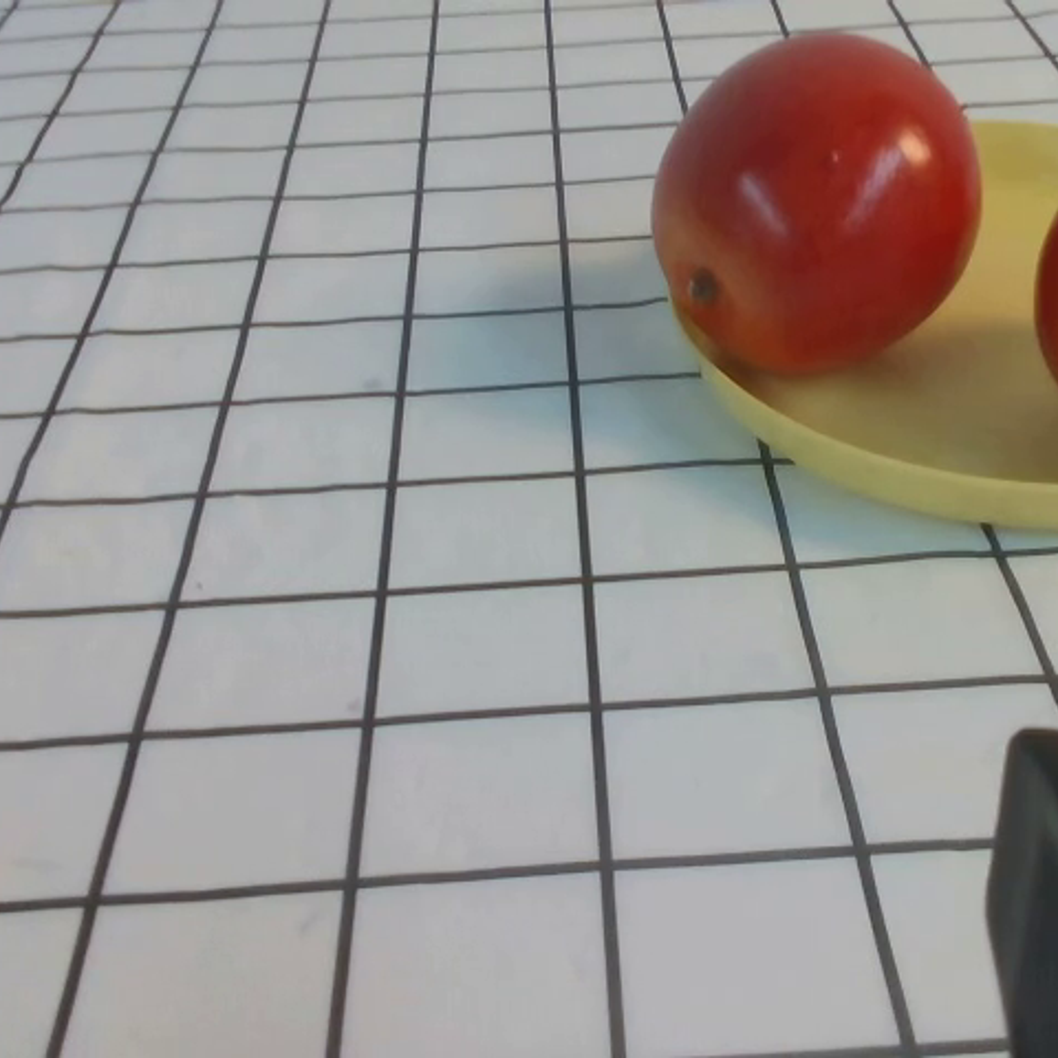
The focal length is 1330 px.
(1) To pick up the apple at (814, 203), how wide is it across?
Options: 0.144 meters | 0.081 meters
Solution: 0.081 meters
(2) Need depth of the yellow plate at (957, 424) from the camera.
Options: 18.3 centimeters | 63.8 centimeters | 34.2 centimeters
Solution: 34.2 centimeters
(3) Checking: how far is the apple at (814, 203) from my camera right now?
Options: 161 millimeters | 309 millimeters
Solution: 309 millimeters
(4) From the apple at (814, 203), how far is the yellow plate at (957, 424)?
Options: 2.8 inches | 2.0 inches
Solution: 2.8 inches
